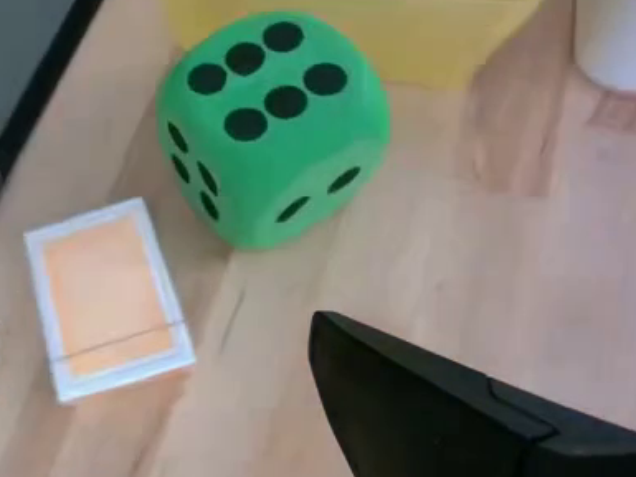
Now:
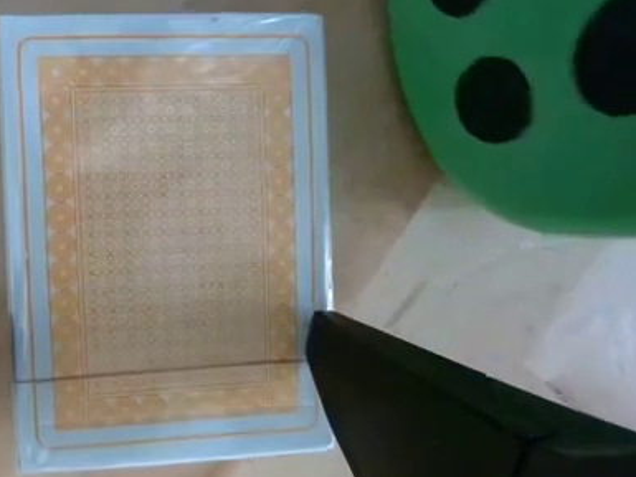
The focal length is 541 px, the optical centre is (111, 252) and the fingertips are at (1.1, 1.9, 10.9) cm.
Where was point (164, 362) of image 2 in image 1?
[111, 338]
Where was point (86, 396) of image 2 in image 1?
[83, 361]
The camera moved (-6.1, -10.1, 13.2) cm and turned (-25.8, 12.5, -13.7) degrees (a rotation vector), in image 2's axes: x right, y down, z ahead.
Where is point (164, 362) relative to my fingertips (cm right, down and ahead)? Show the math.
Match in image 1: (111, 338)
Lens distortion: small
Corrected for the turn = (111, 338) rotated by (25.8, -12.5, 13.7) degrees = (-3, 72)
Disparity in y = 72 - 362 = -290 px
Pixels from centre = 72 - 252 = -180 px
Depth = (focal length * move down - pixels from centre * move ahead) / disparity = (541 * (-10.1) - (-180) * 13.2) / (-290) = (-5464.1 - (-2376)) / (-290) = -3088.1 / (-290) = 10.6 cm
Right of the camera = (x - centre x) * depth / focal length = (164 - 111) * 10.6 / 541 = 1.0 cm
Down from the camera = (y - centre y) * depth / focal length = (362 - 252) * 10.6 / 541 = 2.2 cm
Offset = (right, down, depth) - fingertips = (1.0, 2.2, 10.6) - (1.1, 1.9, 10.9) = (-0.1, 0.3, -0.3) cm
Between the fingers? yes
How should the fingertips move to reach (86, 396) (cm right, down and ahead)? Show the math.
Match in image 1: (83, 361)
Lens distortion: small
Corrected for the turn = (83, 361) rotated by (25.8, -12.5, 13.7) degrees = (-37, 88)
Disparity in y = 88 - 396 = -308 px
Pixels from centre = 88 - 252 = -164 px
Depth = (focal length * move down - pixels from centre * move ahead) / disparity = (541 * (-10.1) - (-164) * 13.2) / (-308) = (-5464.1 - (-2164.8)) / (-308) = -3299.3 / (-308) = 10.7 cm
Right of the camera = (x - centre x) * depth / focal length = (86 - 111) * 10.7 / 541 = -0.5 cm
Down from the camera = (y - centre y) * depth / focal length = (396 - 252) * 10.7 / 541 = 2.8 cm
Offset = (right, down, depth) - fingertips = (-0.5, 2.8, 10.7) - (1.1, 1.9, 10.9) = (-1.6, 0.9, -0.2) cm
Between the fingers? yes
